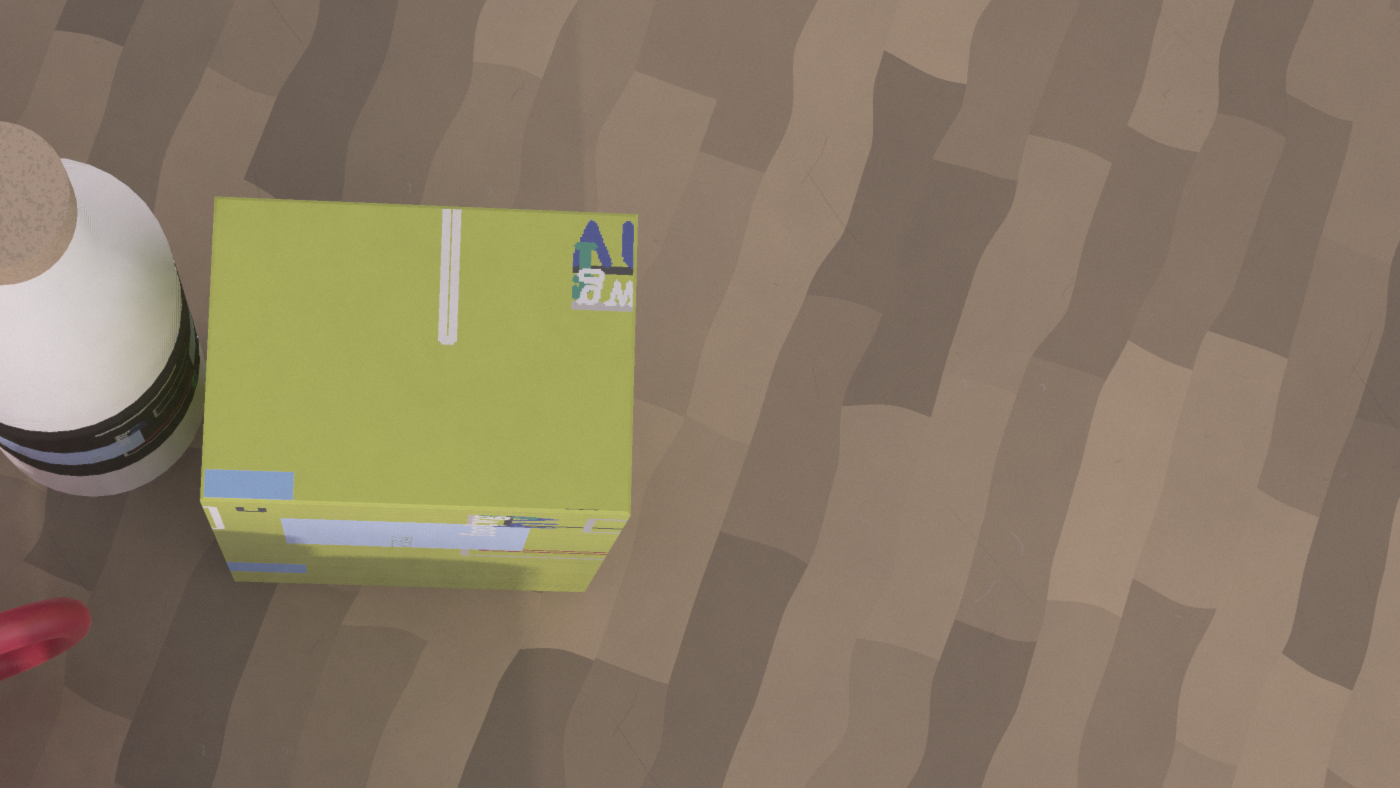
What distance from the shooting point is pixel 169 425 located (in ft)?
2.672

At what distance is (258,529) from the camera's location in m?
0.747

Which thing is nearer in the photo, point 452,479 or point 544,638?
point 452,479

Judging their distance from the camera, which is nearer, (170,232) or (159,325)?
(159,325)

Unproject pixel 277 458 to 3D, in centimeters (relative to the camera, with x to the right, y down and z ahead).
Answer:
(-9.2, 1.4, 70.1)

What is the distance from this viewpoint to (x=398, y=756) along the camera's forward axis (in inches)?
33.81

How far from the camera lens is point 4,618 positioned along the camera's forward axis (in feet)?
2.555

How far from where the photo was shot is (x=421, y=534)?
75.0 centimetres

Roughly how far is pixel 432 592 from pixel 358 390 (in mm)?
170

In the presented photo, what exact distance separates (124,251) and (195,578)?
17.3 cm

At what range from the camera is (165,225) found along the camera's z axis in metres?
0.876

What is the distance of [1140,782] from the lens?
0.877m

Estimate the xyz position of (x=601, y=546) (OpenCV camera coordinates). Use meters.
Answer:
(-0.023, 0.036, 0.766)

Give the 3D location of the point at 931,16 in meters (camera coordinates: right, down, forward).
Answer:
(0.065, -0.106, 0.906)

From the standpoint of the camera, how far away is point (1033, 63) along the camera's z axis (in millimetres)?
907

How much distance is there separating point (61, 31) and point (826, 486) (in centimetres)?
24.3

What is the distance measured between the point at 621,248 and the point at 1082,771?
0.793 feet

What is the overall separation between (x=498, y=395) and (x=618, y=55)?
0.211 metres

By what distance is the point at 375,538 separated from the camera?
2.491ft

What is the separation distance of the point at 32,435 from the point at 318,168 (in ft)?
0.506
